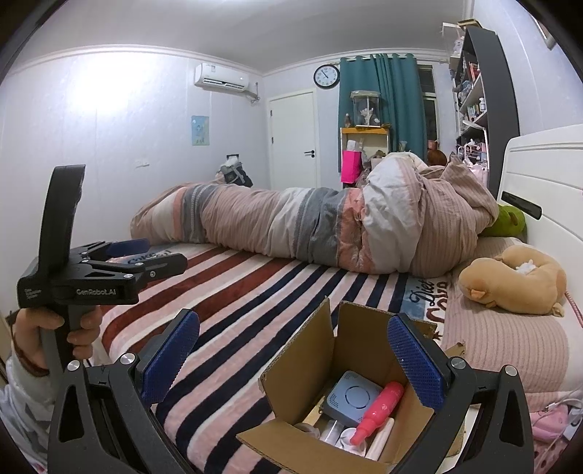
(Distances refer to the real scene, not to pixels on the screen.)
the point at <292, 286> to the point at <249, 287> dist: 125 millimeters
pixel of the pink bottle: <379, 408>
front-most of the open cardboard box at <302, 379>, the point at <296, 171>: the open cardboard box at <302, 379>
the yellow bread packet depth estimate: can't see any yellow bread packet
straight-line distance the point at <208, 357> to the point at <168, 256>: 310 millimeters
